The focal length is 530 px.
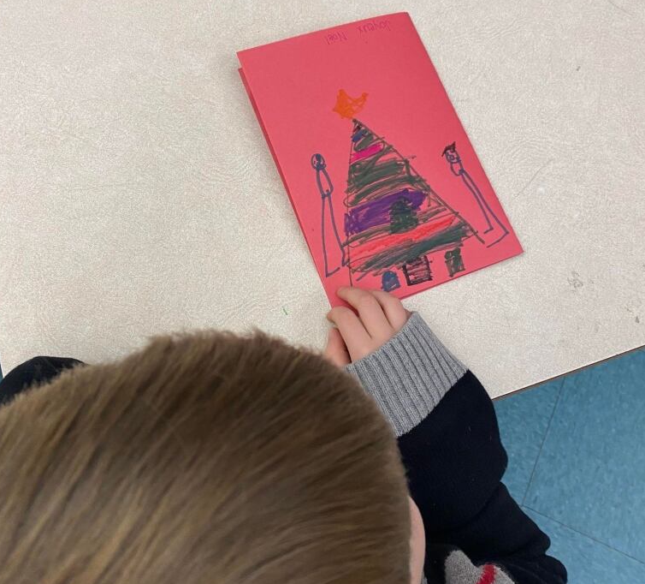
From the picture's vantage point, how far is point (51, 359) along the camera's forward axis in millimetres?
444

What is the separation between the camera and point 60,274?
1.57 feet

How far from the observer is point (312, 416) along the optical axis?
266 mm

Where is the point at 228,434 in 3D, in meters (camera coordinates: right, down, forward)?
(-0.04, 0.07, 0.24)

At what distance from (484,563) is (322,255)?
331mm

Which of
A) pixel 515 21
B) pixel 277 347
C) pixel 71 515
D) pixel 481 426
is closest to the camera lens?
pixel 71 515

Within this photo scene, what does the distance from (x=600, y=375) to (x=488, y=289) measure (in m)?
0.64

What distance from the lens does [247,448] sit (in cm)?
24

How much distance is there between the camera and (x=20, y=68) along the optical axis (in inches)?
20.7

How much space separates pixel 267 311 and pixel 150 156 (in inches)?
7.5

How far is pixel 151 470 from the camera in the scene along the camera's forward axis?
23cm

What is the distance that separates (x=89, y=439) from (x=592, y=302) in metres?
0.47

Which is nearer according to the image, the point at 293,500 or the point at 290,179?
the point at 293,500

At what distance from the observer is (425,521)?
0.50 meters

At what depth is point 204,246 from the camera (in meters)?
0.50

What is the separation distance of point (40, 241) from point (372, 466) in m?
0.38

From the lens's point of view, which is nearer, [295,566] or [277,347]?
[295,566]

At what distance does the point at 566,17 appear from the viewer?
1.94 ft

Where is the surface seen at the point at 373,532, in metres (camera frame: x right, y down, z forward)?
(0.02, 0.12, 0.26)

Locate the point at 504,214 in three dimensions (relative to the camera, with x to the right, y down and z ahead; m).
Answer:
(0.18, -0.08, 0.53)

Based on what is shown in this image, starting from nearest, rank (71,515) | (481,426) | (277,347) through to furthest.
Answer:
1. (71,515)
2. (277,347)
3. (481,426)

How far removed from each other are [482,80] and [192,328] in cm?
40

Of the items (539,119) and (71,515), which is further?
(539,119)
